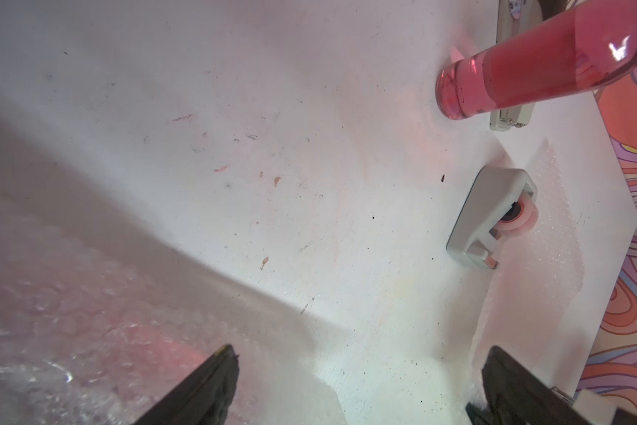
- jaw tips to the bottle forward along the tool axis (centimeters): 13
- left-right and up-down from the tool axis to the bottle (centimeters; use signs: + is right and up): 15, 11
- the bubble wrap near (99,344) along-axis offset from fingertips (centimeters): 2
